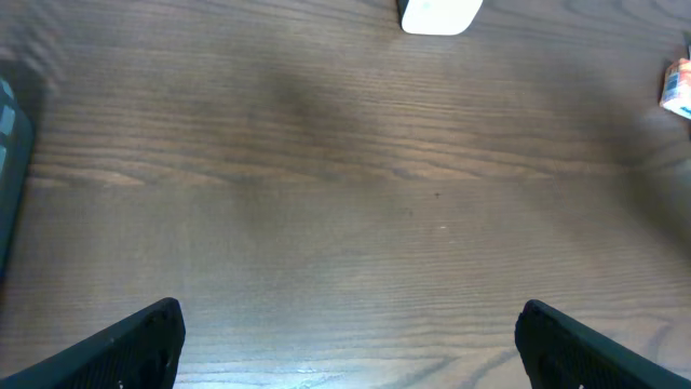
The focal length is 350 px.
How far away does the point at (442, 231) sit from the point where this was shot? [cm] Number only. 37.1
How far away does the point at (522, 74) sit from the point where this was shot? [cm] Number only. 45.0
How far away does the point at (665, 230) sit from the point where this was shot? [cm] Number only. 43.6
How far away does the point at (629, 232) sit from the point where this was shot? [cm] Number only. 42.4
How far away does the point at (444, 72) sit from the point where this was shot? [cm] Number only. 42.4
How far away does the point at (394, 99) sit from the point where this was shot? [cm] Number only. 39.9
